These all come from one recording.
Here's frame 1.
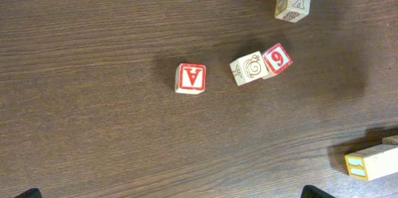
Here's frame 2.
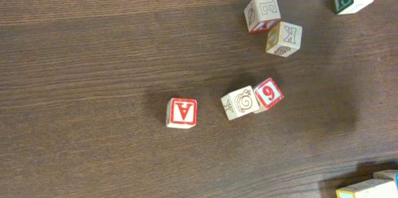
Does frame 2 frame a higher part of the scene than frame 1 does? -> yes
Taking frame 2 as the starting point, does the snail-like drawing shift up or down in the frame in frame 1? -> up
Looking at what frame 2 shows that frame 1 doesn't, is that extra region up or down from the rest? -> up
